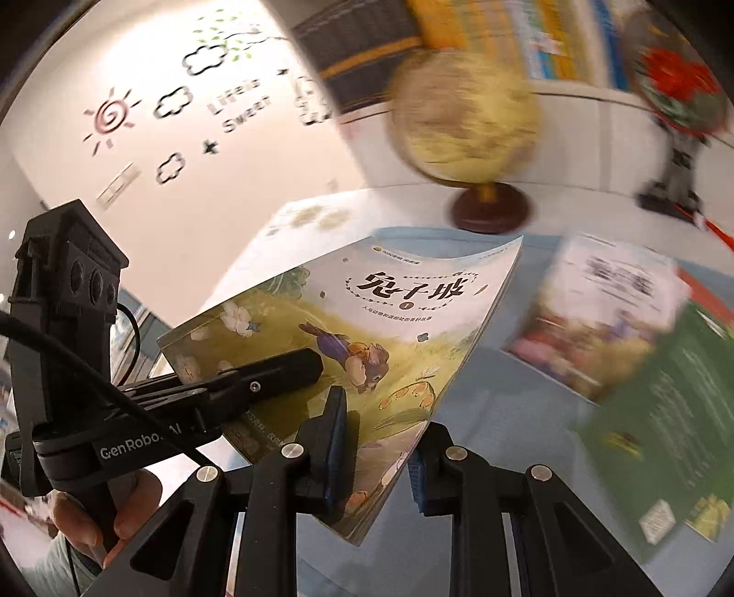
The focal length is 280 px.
which one is more distant the point at [192, 118] or the point at [470, 191]
That's the point at [192, 118].

which one is more distant the point at [365, 199] or the point at [274, 199]
That's the point at [274, 199].

which one is more distant the point at [558, 254] or the point at [271, 261]
That's the point at [271, 261].

How far is the point at [216, 265] from where the picture was taken in mm?
About 1331 millimetres.

Determine the distance from the point at [470, 191] to the point at [558, 254]. In mm, please.
approx 190 millimetres

